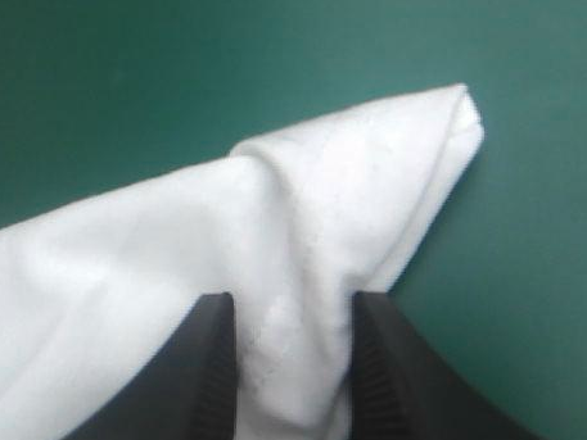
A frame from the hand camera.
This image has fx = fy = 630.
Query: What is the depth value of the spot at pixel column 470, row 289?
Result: 13.1 centimeters or so.
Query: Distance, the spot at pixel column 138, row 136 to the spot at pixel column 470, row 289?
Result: Roughly 8.5 centimeters.
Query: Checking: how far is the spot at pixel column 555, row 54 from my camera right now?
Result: Depth: 13.7 centimeters.
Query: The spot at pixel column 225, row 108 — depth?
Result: The spot at pixel column 225, row 108 sits about 15.1 centimeters away.
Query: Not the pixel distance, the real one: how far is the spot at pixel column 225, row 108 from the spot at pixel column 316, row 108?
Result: 2.2 centimeters
